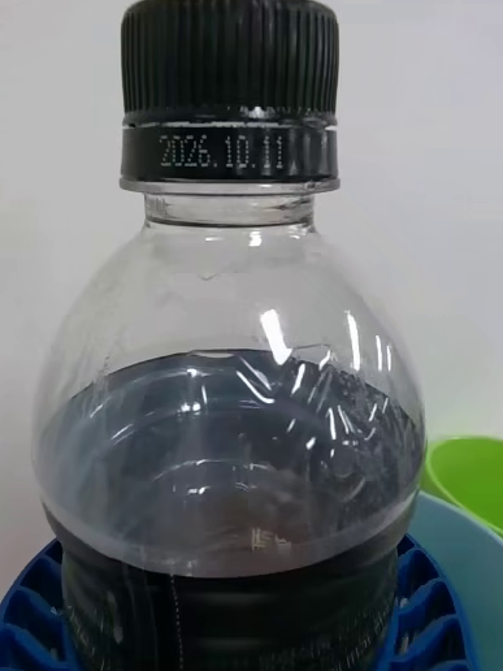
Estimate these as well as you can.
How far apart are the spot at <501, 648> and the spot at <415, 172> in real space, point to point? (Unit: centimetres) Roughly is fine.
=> I'd say 29 cm.
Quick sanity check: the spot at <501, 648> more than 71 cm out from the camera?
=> No.
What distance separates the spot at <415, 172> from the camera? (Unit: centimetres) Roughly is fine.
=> Around 32 cm.
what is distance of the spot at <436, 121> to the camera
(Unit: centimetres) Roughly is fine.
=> Maybe 31 cm.
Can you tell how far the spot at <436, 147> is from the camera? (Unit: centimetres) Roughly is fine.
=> It's 32 cm away.
